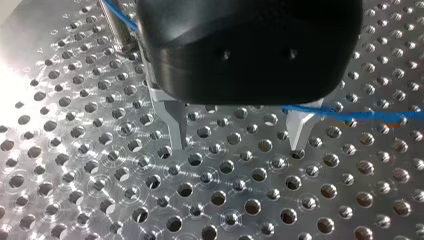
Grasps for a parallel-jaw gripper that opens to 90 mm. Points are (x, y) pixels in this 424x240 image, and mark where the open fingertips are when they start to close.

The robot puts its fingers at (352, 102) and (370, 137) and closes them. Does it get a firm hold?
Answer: Yes

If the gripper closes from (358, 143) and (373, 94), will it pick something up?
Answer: No

